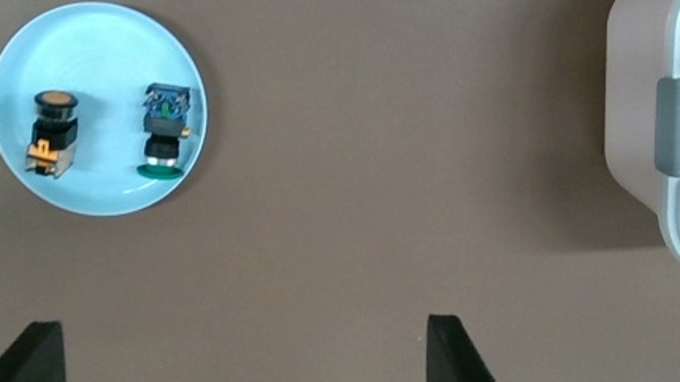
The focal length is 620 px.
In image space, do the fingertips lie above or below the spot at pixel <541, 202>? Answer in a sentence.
The fingertips appear below the spot at pixel <541, 202> in the image.
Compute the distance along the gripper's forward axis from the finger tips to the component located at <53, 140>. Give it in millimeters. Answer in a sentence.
In the pointing direction, the distance still to close between the jaws and the component located at <53, 140> is 342 mm.
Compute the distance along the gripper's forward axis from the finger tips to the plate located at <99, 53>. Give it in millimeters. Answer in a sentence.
In the pointing direction, the distance still to close between the jaws and the plate located at <99, 53> is 369 mm.
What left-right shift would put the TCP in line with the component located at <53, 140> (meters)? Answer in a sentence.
Relative to the jaws, the side-to-side position of the component located at <53, 140> is 0.185 m left.
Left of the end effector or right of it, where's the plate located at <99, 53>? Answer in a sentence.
With the gripper as reference, the plate located at <99, 53> sits to the left.
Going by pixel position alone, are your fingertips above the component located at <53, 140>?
No.
